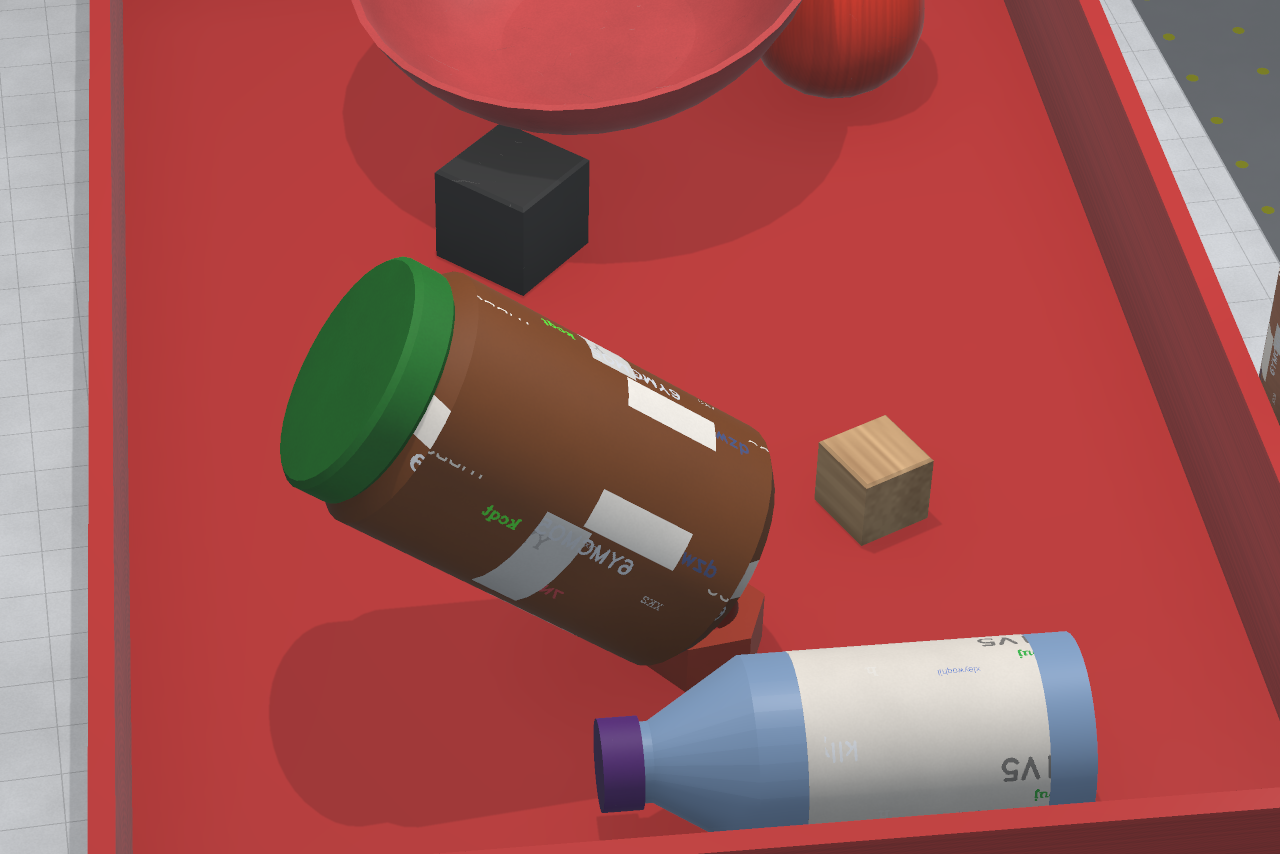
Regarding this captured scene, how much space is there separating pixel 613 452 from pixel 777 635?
0.14 m

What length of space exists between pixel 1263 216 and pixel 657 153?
108.9 centimetres

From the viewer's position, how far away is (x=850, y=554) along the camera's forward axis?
3.796 feet

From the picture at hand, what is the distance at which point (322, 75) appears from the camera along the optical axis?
54.19 inches

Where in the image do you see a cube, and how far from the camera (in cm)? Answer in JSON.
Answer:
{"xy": [512, 208], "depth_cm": 123.9}

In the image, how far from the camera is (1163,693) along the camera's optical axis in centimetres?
110.8

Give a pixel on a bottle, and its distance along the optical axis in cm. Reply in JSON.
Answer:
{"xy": [862, 735], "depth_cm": 101.0}

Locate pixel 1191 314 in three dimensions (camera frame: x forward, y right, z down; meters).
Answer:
(1.173, 0.199, -0.041)

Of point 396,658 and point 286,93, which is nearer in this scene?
point 396,658

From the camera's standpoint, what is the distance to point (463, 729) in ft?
3.57

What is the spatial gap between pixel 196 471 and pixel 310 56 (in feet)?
0.88

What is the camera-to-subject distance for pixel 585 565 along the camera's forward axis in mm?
1025

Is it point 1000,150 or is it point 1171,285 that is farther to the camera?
point 1000,150

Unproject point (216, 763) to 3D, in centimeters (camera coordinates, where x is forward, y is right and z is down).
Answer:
(107.3, -13.9, 11.1)

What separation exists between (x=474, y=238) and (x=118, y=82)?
170mm

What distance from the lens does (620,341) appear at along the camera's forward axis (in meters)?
1.25

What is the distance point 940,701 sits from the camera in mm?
1016

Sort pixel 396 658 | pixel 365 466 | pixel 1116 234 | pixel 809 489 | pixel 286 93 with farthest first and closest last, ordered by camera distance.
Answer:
1. pixel 286 93
2. pixel 1116 234
3. pixel 809 489
4. pixel 396 658
5. pixel 365 466

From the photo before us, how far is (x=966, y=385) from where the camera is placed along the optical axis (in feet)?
4.04
